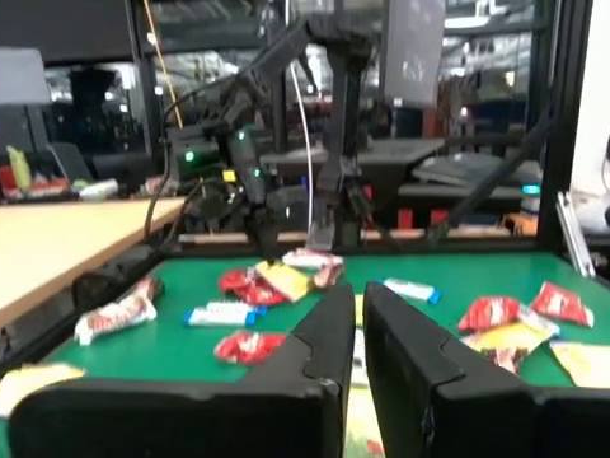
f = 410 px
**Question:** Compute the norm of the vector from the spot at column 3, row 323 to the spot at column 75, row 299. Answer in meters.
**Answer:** Roughly 0.097 meters.

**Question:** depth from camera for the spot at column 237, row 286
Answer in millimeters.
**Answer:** Around 612 millimeters.

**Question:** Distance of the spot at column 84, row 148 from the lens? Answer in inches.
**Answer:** Maybe 133.7 inches.

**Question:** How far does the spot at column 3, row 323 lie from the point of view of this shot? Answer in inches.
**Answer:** I'd estimate 22.3 inches.

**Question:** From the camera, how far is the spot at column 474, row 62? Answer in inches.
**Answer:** Somewhere near 130.1 inches.

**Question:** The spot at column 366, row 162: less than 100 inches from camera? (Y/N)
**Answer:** Y.

